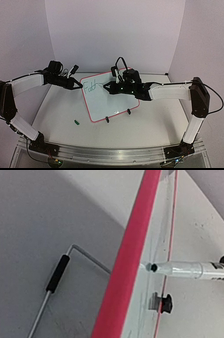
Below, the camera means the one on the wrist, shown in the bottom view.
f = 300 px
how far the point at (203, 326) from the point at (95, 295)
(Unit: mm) 219 mm
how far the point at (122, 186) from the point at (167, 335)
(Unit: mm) 276 mm
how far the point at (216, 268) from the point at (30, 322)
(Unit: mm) 214 mm
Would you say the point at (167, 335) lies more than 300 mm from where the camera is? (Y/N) Y
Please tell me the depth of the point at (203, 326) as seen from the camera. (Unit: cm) 48.2 cm
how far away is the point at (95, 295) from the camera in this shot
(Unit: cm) 37.5 cm
